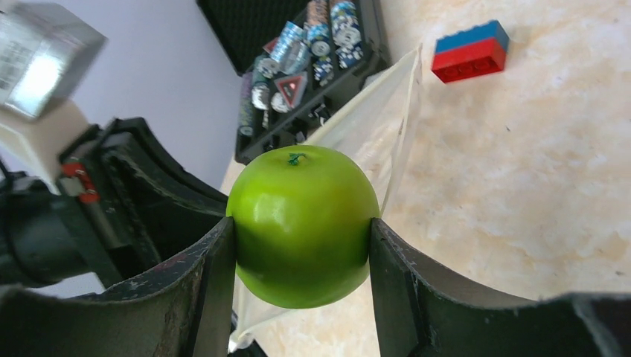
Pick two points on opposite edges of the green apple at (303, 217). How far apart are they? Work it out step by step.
Physical span ≈ 7.2 cm
Endpoints: (291, 146), (319, 305)
Span in pixels = √((319 − 291)² + (305 − 146)²) = 161 px
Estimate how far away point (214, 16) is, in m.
0.684
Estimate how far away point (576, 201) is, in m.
0.243
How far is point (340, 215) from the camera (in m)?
0.128
